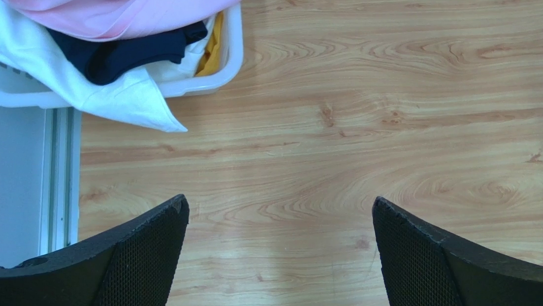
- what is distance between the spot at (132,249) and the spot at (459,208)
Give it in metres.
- ~0.417 metres.
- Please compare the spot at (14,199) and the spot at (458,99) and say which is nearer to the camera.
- The spot at (14,199).
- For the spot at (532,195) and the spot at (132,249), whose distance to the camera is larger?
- The spot at (532,195).
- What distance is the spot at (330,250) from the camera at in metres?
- ~0.387 metres.
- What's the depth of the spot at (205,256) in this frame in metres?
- ~0.385 metres.
